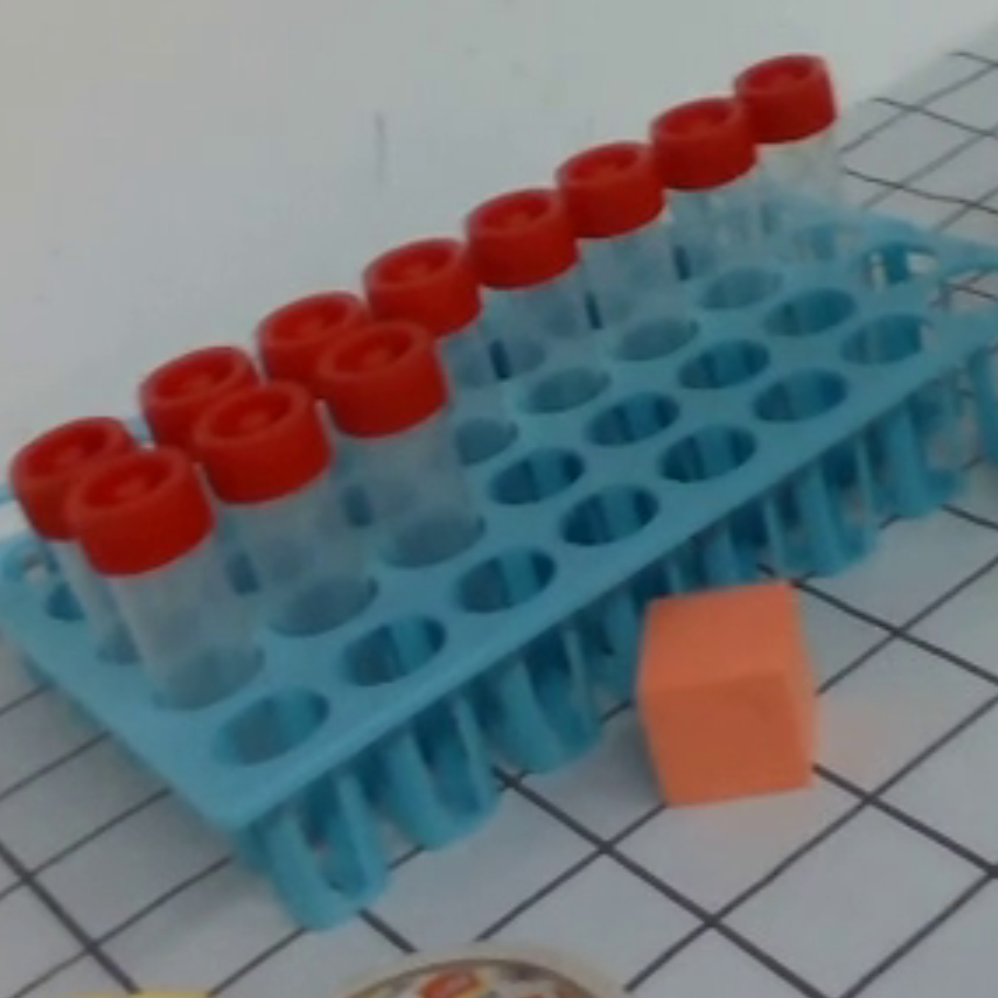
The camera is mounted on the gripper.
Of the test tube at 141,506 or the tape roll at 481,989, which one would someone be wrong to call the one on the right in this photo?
the test tube
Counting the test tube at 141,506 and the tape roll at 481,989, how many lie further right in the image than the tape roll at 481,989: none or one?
none
